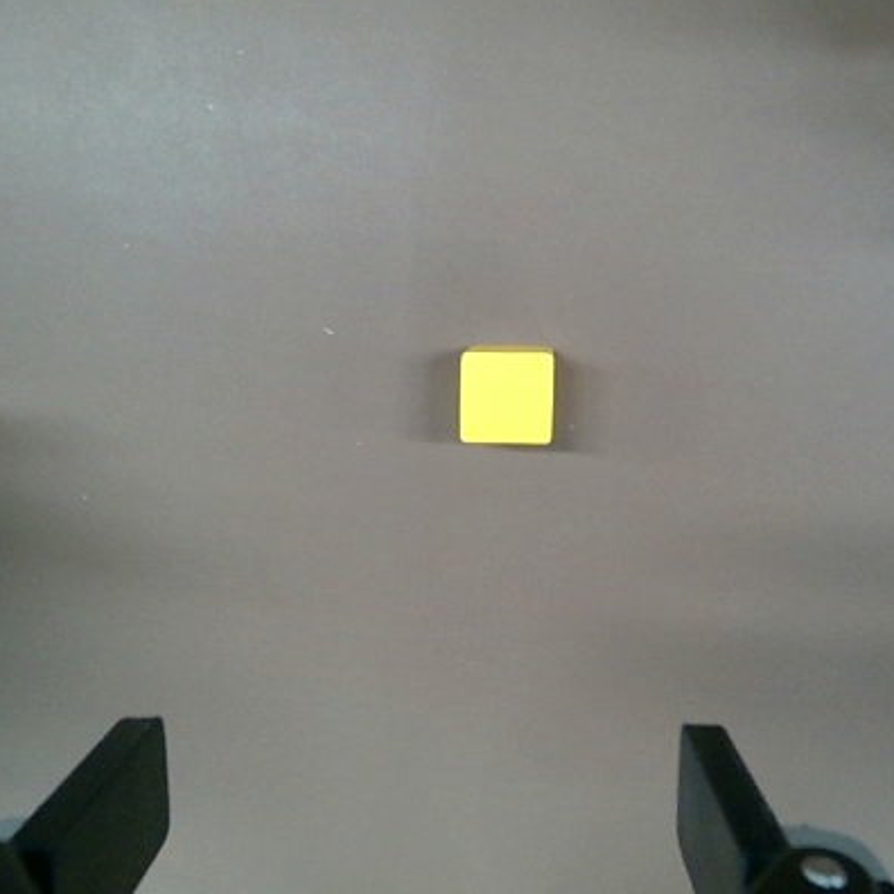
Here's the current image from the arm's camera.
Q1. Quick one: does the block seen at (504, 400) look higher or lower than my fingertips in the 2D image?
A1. higher

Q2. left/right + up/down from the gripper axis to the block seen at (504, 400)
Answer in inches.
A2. right by 0.9 inches, then up by 1.5 inches

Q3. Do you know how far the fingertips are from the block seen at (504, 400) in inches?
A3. 12.3 inches

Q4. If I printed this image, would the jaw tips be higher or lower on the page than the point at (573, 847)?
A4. higher

